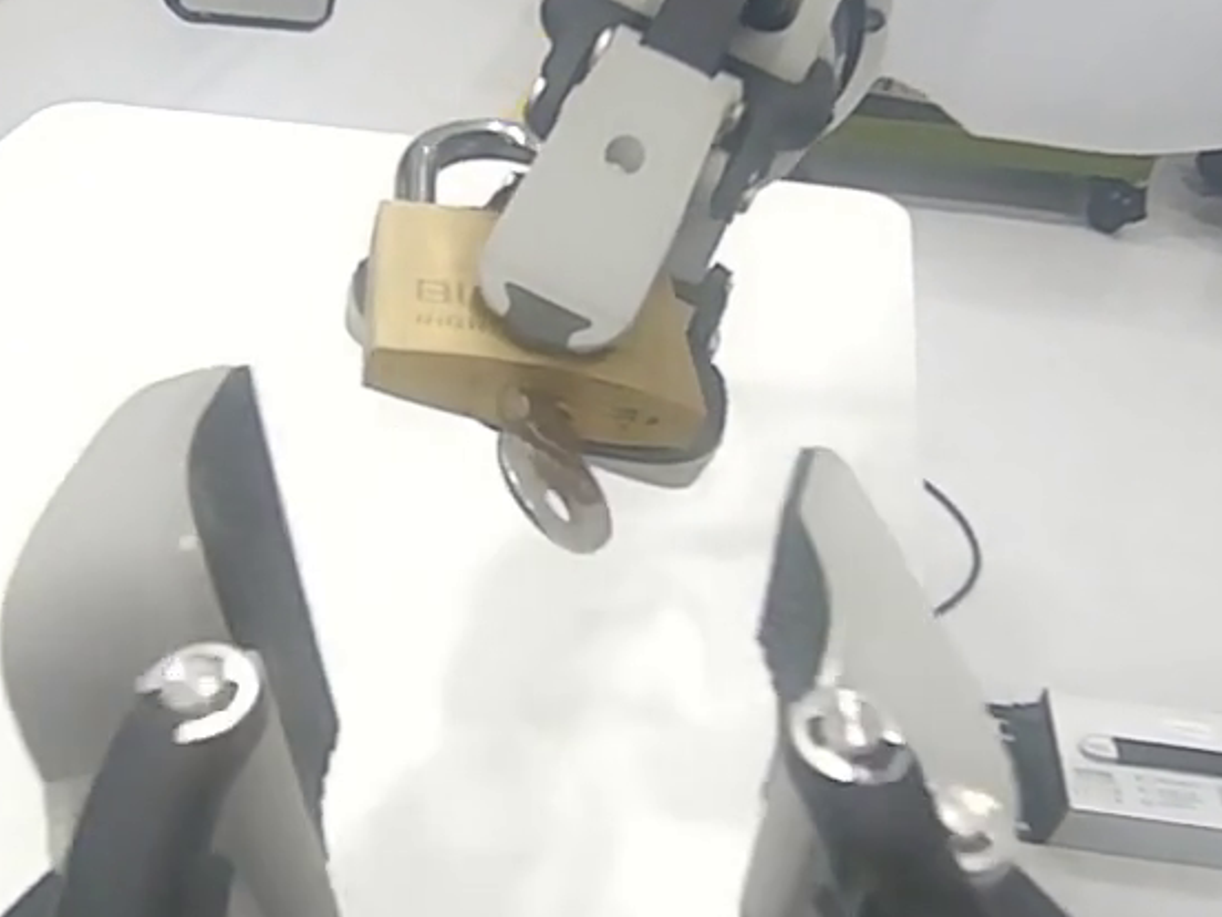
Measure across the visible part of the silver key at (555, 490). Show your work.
Physical size ≈ 1.9 cm
Edge pixels: (512, 421), (594, 550)
Size in pixels = √((594 − 512)² + (550 − 421)²) = 153 px
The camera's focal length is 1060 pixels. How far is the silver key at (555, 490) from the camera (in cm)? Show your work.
Distance = focal length × physical size / size in pixels = 1060 × 1.9 / 153 = 13.2 cm
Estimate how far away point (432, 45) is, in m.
2.38
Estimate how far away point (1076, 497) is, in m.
1.34
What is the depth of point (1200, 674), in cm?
114.2
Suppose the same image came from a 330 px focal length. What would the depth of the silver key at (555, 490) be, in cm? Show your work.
Distance = focal length × physical size / size in pixels = 330 × 1.9 / 153 = 4.1 cm
